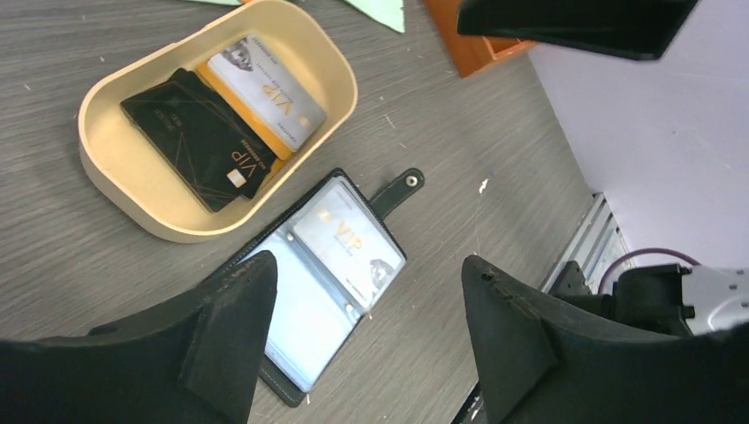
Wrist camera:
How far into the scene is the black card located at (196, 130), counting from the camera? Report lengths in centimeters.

24.8 centimeters

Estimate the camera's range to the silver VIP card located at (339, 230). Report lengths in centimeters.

29.4 centimeters

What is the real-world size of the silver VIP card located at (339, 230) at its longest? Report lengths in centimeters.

9.3 centimeters

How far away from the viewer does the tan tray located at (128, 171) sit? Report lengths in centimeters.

22.2 centimeters

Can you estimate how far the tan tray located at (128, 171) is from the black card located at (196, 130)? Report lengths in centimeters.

4.8 centimeters

